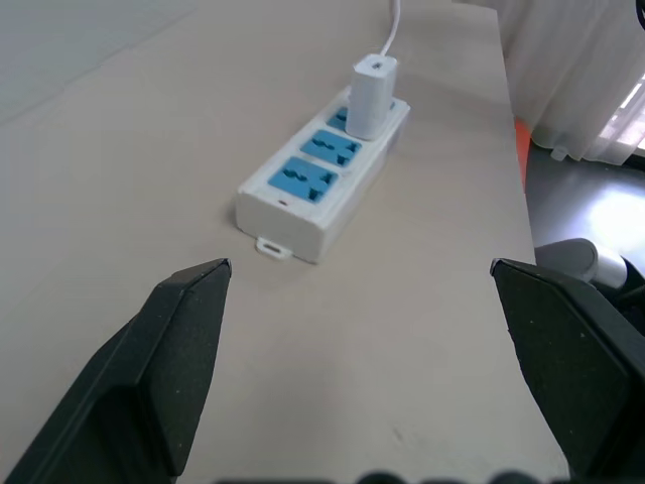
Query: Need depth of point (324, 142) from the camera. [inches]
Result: 10.5 in
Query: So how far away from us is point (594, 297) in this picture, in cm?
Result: 7.2 cm
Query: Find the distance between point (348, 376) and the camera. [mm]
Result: 193 mm
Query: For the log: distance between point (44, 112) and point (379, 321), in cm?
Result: 30.0 cm
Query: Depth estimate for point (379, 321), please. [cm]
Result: 22.1 cm
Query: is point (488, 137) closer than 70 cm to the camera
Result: yes
